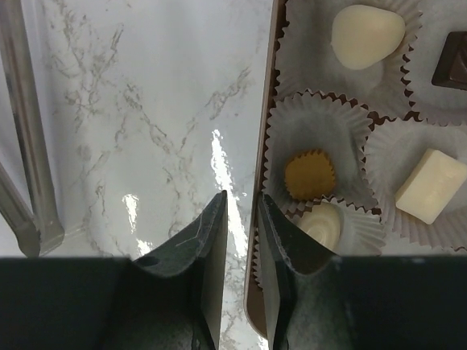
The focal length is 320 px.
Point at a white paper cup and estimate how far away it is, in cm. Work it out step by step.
Pixel: (307, 62)
Opposite edges: (284, 32), (408, 46)
Size in the image = √((408 - 284)² + (46 - 32)²) = 125 px
Physical size ≈ 5.9 cm
Distance from the camera = focal length · physical size / size in the image = 320 · 5.9 / 125 = 15.1 cm
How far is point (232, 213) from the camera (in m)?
0.216
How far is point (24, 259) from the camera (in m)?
0.035
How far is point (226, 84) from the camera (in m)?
0.199
